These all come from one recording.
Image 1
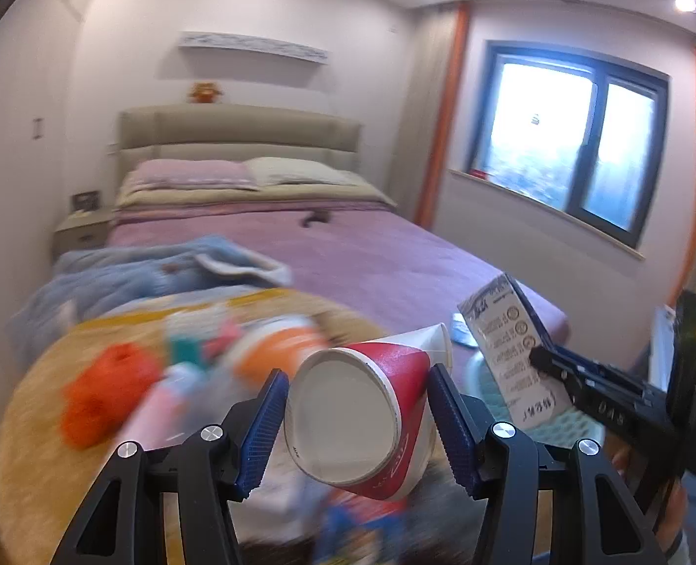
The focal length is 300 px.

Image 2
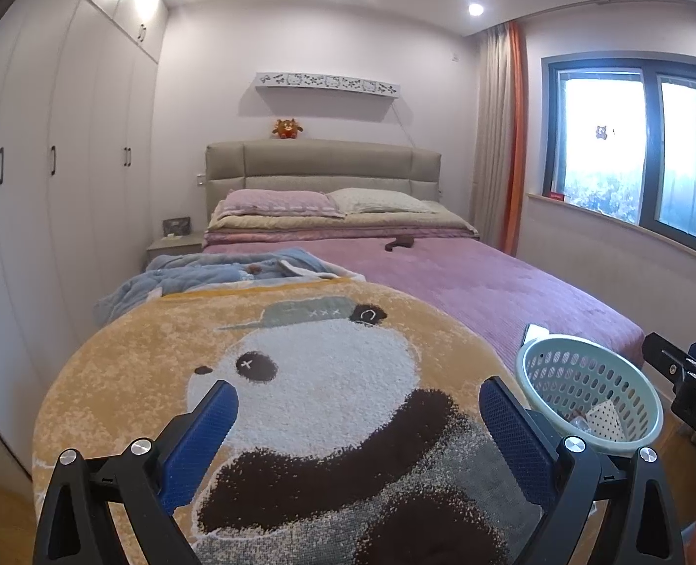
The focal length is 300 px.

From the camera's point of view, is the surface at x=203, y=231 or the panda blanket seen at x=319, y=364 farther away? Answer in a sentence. Comparing the panda blanket seen at x=319, y=364 with the surface at x=203, y=231, the object at greater depth is the surface at x=203, y=231.
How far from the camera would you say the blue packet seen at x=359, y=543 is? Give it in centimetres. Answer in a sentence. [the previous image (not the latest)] The blue packet seen at x=359, y=543 appears at a camera distance of 15.9 cm.
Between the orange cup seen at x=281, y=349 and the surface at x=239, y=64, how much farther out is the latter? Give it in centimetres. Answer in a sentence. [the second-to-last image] The additional distance from the camera to the surface at x=239, y=64, beyond the orange cup seen at x=281, y=349, is 143.2 cm.
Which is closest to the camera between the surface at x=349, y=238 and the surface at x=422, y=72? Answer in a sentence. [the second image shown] Weighing the surface at x=349, y=238 against the surface at x=422, y=72 for camera distance, the nearer is the surface at x=349, y=238.
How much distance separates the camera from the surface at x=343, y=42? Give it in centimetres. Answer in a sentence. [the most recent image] The surface at x=343, y=42 is at a depth of 191.3 cm.
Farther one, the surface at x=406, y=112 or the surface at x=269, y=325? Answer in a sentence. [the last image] Depth comparison of the surface at x=406, y=112 and the surface at x=269, y=325: the farther is the surface at x=406, y=112.
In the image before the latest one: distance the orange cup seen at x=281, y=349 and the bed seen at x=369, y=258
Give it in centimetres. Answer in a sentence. Measured point to point, the orange cup seen at x=281, y=349 and the bed seen at x=369, y=258 are 97.2 cm apart.
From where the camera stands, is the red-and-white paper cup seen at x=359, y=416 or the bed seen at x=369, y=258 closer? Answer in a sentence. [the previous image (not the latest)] Of the red-and-white paper cup seen at x=359, y=416 and the bed seen at x=369, y=258, the shallower in depth is the red-and-white paper cup.
